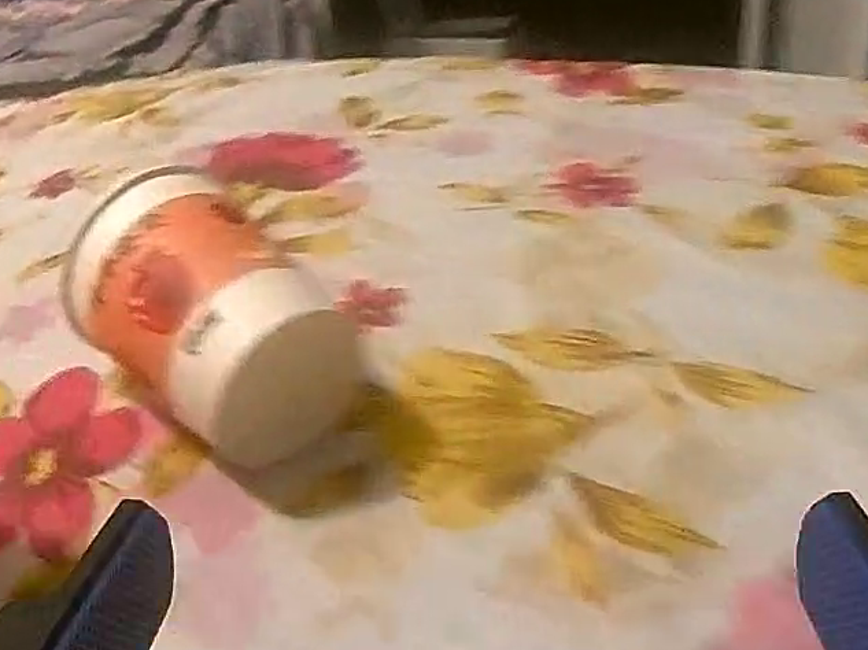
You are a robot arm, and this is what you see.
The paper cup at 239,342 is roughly 52 millimetres across.
